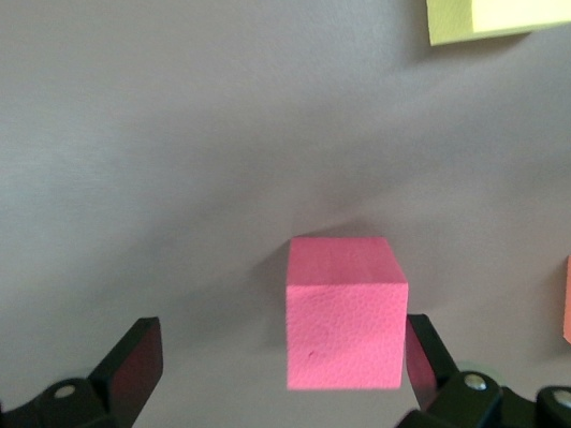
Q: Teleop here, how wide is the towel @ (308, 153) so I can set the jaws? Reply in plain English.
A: I don't see the towel anywhere in the frame.
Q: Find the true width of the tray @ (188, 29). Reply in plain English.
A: The camera can't see the tray from here.
